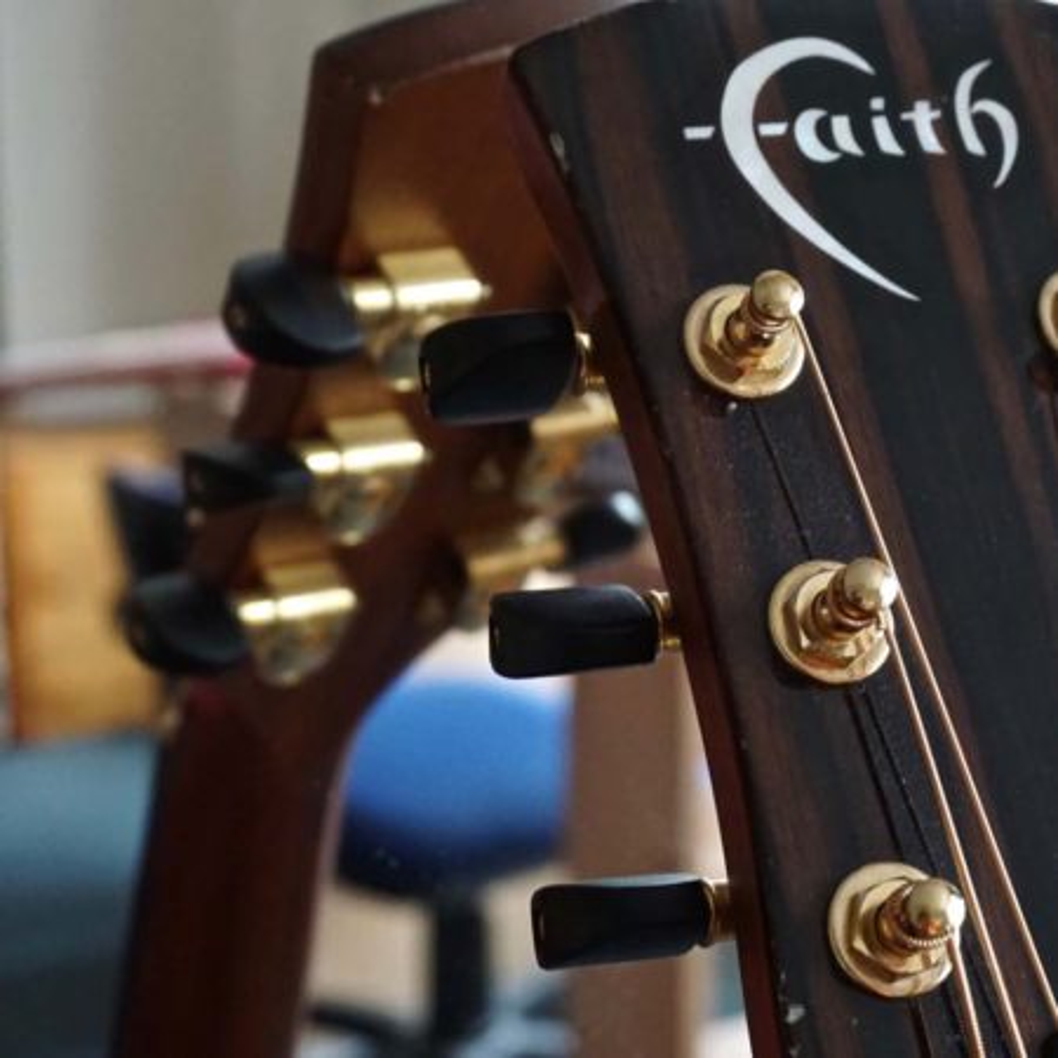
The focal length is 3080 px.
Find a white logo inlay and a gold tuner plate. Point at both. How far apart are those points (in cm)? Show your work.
White logo inlay: pixel (845, 135), depth ≈ 36.0 cm
Gold tuner plate: pixel (894, 929), depth ≈ 33.1 cm
Offset in the image plane ≈ 8.9 cm
Depth offset = 36.0 − 33.1 = 2.9 cm
Total distance = √(offset in the image plane² + depth offset²) = √(8.9² + 2.9²) = 9.4 cm
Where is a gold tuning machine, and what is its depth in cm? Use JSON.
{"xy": [346, 309], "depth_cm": 40.2}
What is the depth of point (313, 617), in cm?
45.0
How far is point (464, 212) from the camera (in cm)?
40.4
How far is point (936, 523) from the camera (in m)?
0.35
